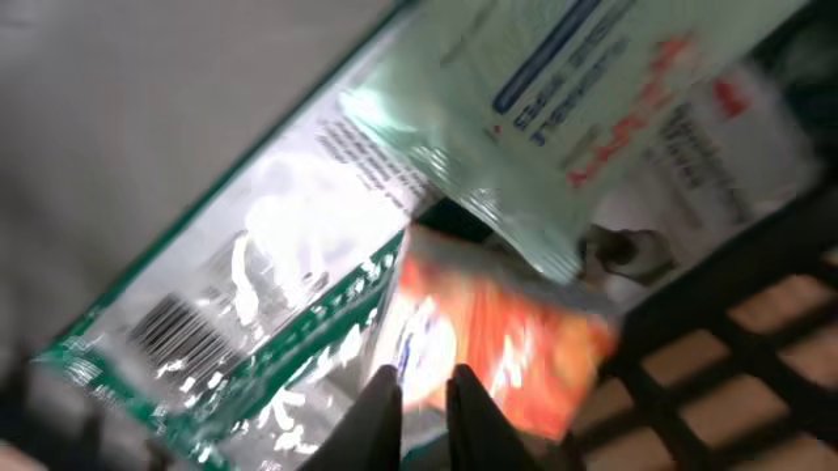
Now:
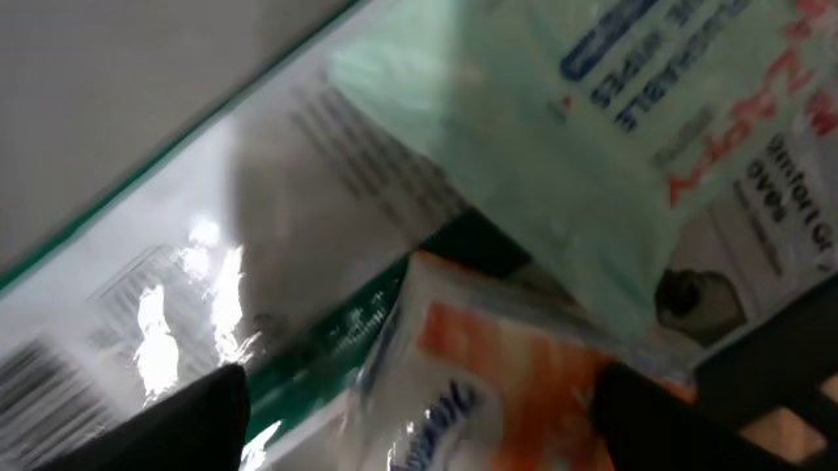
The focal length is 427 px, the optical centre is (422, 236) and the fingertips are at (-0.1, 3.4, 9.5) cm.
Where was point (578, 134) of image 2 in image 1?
[506, 149]
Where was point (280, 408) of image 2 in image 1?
[327, 336]
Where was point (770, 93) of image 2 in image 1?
[642, 112]
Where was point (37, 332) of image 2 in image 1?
[170, 290]
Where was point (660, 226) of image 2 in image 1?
[571, 207]
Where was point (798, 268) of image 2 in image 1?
[716, 223]
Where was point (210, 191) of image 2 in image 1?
[270, 192]
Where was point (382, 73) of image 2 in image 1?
[376, 112]
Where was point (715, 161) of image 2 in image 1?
[605, 160]
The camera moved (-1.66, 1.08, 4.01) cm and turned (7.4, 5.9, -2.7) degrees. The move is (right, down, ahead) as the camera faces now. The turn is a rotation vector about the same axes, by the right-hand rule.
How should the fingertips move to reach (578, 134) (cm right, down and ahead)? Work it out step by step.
Match in image 1: (506, 149)
Lens distortion: small
Without the rotation = (506, 149) rotated by (-7.4, -5.9, 2.7) degrees = (463, 209)
Disparity in x = 463 - 578 = -115 px
Pixels from centre = 463 - 422 = 41 px
Depth = (focal length × move right - pixels from centre × move ahead) / disparity = (427 × (-1.66) - 41 × 4.01) / (-115) = (-708.82 - 164.41) / (-115) = -873.23 / (-115) = 7.6 cm
Right of the camera = (x - centre x) × depth / focal length = (578 - 422) × 7.6 / 427 = 2.8 cm
Down from the camera = (y - centre y) × depth / focal length = (134 - 236) × 7.6 / 427 = -1.8 cm
From the fingertips = (right, down, depth) - fingertips = (2.8, -1.8, 7.6) - (-0.1, 3.4, 9.5) = (2.9, -5.2, -1.9) cm
Between the fingers? no
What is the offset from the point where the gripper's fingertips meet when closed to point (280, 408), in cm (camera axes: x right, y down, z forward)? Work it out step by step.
Match in image 1: (327, 336)
Lens distortion: small, but the parallax is too slight for a reliable depth
Depth ≈ 10.8 cm
Right of the camera = (x - centre x) × depth / focal length = (280 - 422) × 10.8 / 427 = -3.6 cm
Down from the camera = (y - centre y) × depth / focal length = (408 - 236) × 10.8 / 427 = 4.4 cm
From the fingertips = (right, down, depth) - fingertips = (-3.6, 4.4, 10.8) - (-0.1, 3.4, 9.5) = (-3.5, 1.0, 1.3) cm
Between the fingers? maybe
